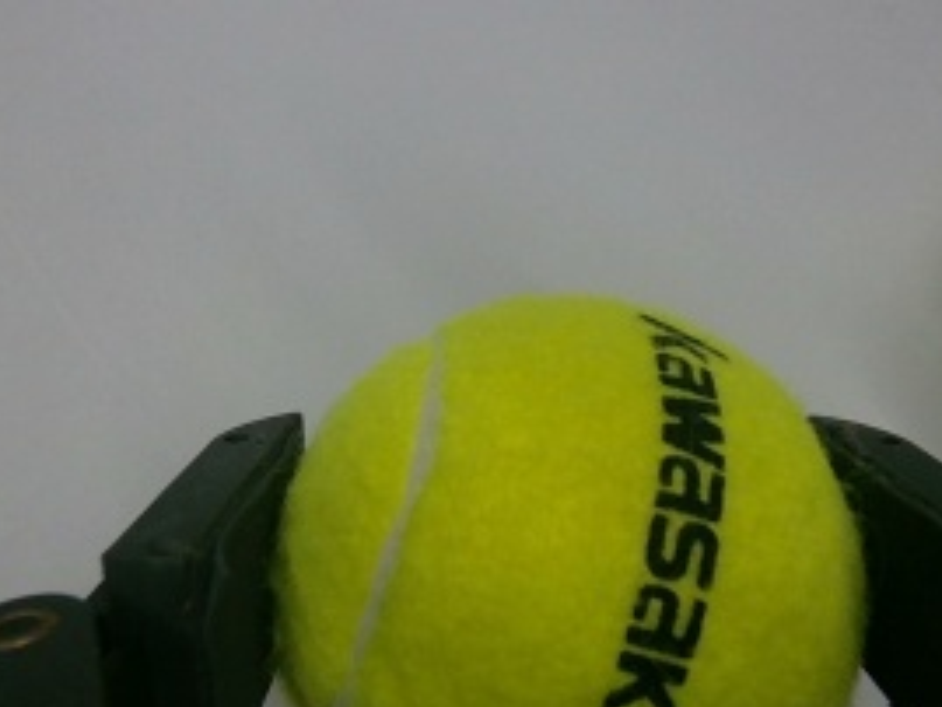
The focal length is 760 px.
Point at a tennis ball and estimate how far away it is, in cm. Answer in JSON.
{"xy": [569, 568], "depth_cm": 6.4}
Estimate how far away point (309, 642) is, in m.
0.07
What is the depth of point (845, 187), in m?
0.19
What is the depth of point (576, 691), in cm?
6.5
